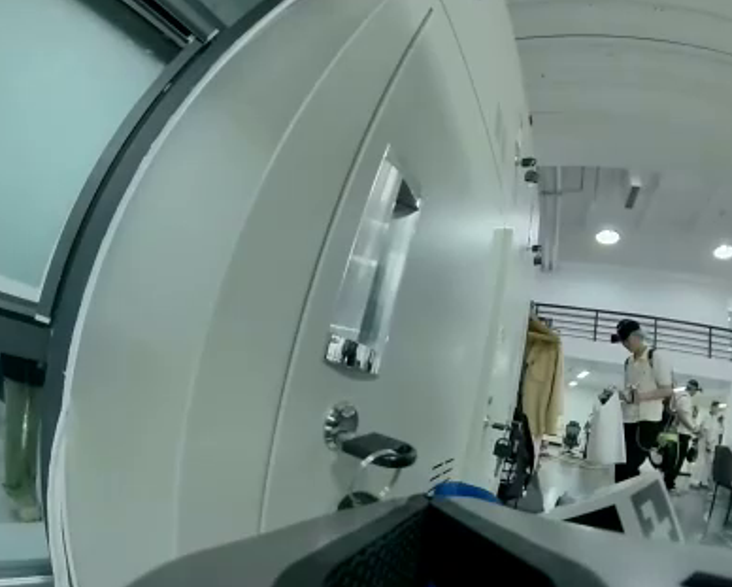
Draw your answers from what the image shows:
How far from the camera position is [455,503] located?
0.266 feet

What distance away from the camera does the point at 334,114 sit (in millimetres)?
107

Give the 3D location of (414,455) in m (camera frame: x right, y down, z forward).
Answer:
(0.016, 0.060, 0.093)

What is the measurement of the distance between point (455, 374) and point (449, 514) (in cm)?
17.3

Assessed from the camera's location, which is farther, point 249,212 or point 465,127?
point 465,127

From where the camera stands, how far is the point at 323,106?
0.10m

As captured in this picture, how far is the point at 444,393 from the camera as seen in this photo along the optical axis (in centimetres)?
21.5

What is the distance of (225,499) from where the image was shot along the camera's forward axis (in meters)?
0.07

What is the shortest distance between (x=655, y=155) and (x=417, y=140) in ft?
6.80

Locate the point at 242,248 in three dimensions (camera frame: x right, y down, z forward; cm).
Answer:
(-3.5, -1.3, 8.1)

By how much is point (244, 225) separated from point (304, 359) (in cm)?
4.7

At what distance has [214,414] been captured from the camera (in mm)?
71

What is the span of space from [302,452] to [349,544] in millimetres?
41

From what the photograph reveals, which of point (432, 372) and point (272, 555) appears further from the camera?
point (432, 372)

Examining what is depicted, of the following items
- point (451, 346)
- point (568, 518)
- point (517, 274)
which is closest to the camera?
point (568, 518)

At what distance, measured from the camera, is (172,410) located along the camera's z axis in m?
0.06

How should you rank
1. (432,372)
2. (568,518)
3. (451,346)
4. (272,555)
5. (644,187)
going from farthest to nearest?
1. (644,187)
2. (451,346)
3. (432,372)
4. (568,518)
5. (272,555)

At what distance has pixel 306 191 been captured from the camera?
99 mm

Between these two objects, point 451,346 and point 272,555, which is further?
point 451,346

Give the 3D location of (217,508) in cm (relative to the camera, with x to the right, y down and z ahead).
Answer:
(-4.7, 5.9, 6.7)

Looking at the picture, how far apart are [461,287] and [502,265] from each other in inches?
7.05

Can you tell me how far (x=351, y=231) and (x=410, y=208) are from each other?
0.173ft

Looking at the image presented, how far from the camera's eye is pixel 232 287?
0.258 feet
